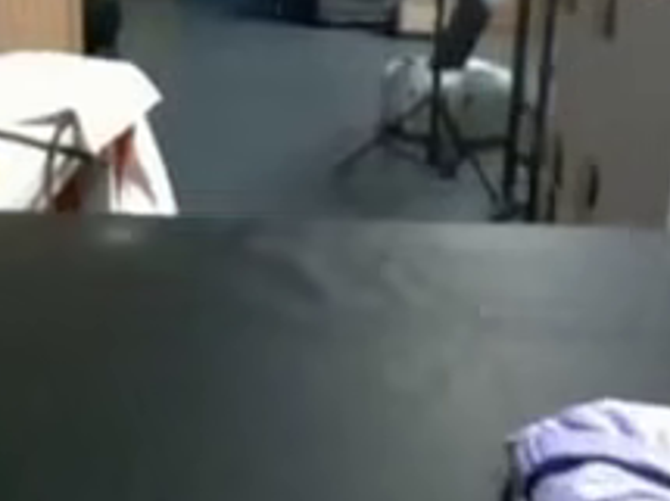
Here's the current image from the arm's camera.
the spot at 434,334 depth value: 0.6 m.
more distant: the spot at 141,157 or the spot at 584,129: The spot at 584,129.
depth of the spot at 225,54: 5.4 m.
extra camera distance the spot at 238,122 compared to the spot at 216,409: 3.7 m.
camera-to-spot at 310,297 distance: 0.6 m.
